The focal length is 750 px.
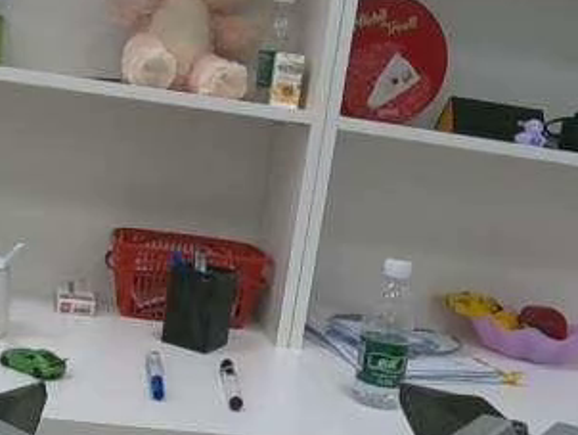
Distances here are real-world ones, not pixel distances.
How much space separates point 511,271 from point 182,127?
666 mm

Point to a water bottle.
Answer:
(385, 359)

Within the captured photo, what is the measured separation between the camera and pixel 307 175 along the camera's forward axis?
1083 millimetres

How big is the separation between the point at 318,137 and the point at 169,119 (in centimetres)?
29.2

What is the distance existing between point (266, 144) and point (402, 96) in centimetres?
23.8

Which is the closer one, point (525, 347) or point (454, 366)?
point (454, 366)

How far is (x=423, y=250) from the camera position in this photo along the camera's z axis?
1.389 meters

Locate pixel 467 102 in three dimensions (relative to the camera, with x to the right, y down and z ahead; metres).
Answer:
(0.290, -0.188, 1.283)

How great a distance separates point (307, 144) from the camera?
108.1 centimetres

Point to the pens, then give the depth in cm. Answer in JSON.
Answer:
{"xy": [155, 376], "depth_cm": 85.3}

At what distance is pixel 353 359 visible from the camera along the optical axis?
1077mm

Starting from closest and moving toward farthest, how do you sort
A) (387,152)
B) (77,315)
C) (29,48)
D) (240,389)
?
(240,389), (77,315), (29,48), (387,152)

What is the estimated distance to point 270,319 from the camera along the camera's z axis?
3.799 ft

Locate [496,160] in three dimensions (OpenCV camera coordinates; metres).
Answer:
(0.366, -0.101, 1.399)

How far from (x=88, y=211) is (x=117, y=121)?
0.525 ft

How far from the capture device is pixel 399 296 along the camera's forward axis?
0.880m

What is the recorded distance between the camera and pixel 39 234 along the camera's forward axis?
1.222 meters

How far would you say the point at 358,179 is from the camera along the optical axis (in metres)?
1.352

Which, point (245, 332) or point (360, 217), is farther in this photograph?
point (360, 217)
